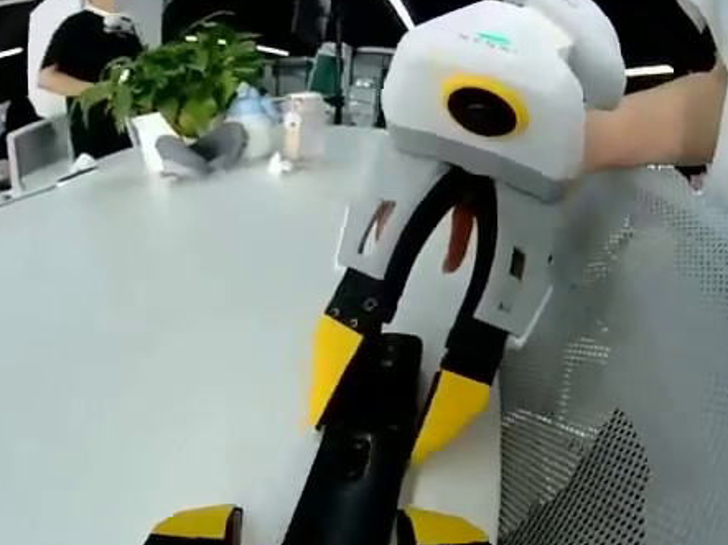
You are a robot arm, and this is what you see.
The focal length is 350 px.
- What's the z-distance of point (x=183, y=216) from the camera in millimeters?
= 366
- Between point (x=53, y=381) and point (x=262, y=377), how far is it in millimeters?
= 136
- How far from the camera would you say point (x=53, y=381) is in millimeters?
= 137
- what depth is point (x=373, y=262) at
I need it in millimeters.
= 142
- What's the depth to point (x=109, y=272) in millimeters?
= 248
- So which is further, point (x=524, y=251) or point (x=262, y=377)?
= point (x=262, y=377)
- What distance is there between point (x=183, y=216) and point (x=524, y=251) in millimeters?
= 367
